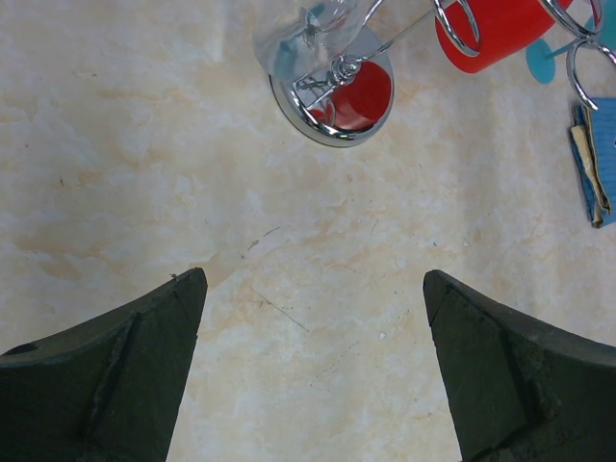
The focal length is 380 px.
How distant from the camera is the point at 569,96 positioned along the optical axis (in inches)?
24.53

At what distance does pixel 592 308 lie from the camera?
1.991 feet

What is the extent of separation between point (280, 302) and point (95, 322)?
0.893 ft

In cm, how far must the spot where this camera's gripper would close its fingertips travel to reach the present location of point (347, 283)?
25.3

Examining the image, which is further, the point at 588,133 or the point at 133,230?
the point at 588,133

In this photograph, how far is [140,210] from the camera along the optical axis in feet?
1.02

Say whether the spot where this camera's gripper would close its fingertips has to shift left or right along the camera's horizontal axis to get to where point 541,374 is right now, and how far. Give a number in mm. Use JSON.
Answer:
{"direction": "right", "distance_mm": 43}

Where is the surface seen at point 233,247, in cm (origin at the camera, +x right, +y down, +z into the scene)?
(-7.3, 1.5, 34.4)

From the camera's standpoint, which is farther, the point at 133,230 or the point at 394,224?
the point at 394,224

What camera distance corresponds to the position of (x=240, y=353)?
33.9 cm

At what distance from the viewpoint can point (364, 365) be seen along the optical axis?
39.8cm

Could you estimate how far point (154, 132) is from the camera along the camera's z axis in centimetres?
32.0

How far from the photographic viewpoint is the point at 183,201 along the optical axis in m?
0.33

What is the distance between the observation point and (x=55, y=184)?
284mm

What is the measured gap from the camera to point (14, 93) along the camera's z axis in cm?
27.7

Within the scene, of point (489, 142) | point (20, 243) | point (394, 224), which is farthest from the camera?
point (489, 142)

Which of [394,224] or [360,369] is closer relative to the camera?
[360,369]

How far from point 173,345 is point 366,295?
308mm

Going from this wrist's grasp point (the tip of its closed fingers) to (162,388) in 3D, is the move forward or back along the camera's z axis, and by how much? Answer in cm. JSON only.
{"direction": "back", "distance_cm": 4.0}

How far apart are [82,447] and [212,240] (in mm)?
267

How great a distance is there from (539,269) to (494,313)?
0.54 metres

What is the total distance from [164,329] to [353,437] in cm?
34.2

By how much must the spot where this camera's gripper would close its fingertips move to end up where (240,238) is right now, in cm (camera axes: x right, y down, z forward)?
(-6.8, -1.3, 19.8)

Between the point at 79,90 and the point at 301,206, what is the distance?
0.696ft

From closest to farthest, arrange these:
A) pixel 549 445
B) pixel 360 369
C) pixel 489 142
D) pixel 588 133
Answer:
pixel 549 445 < pixel 360 369 < pixel 489 142 < pixel 588 133

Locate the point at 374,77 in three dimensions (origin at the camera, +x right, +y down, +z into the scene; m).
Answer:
(0.068, -0.169, 0.409)

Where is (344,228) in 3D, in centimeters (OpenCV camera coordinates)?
(3.3, -0.3, 40.0)
